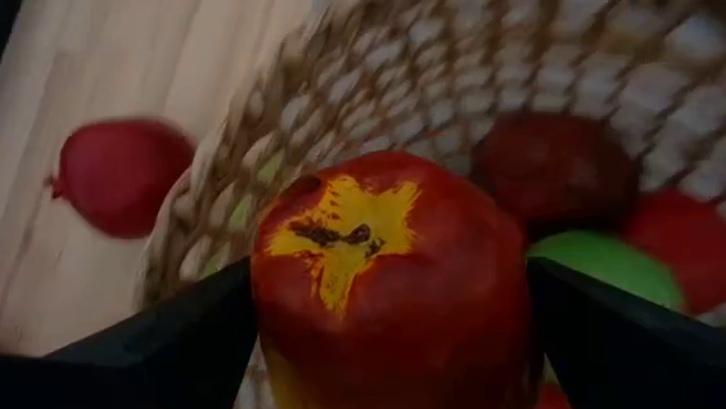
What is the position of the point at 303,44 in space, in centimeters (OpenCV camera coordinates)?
(-2.1, -5.8, 15.0)

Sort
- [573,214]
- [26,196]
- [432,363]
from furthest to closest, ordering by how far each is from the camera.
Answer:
[26,196] > [573,214] > [432,363]

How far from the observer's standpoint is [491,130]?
270 millimetres

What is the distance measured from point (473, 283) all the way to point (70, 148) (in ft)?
0.835

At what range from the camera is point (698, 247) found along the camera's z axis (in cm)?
22.5

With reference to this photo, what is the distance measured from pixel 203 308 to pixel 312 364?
23mm

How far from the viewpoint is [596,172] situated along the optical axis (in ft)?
0.768

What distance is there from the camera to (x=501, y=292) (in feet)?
0.269

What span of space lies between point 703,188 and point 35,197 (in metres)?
0.446

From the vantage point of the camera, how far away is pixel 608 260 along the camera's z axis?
199mm

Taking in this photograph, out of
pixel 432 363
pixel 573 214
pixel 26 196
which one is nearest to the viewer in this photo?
pixel 432 363

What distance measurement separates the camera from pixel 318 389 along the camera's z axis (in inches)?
3.16

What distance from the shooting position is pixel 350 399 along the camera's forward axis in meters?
0.078

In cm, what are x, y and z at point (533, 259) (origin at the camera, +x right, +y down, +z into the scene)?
(4.4, 1.4, 10.7)

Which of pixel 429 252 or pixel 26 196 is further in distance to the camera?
pixel 26 196

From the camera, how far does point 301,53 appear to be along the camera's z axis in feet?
0.499

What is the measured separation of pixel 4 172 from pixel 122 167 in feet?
0.473

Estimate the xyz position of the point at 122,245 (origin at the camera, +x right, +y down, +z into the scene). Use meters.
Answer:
(-0.176, 0.030, 0.303)

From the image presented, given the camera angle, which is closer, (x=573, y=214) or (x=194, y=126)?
(x=573, y=214)

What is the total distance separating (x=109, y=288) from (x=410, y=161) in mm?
292

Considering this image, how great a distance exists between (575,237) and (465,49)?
11.6cm

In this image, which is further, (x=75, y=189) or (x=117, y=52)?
(x=117, y=52)

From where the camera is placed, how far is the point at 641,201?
9.85 inches
